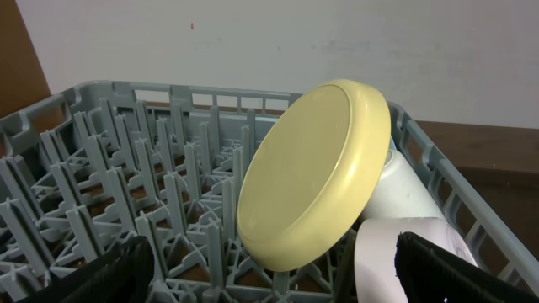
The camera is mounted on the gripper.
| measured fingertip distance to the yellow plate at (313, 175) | 10.2 cm |
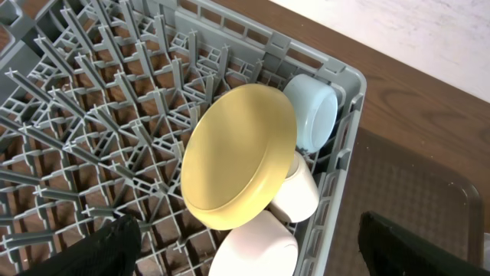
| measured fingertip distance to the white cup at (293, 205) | 23.7 cm |
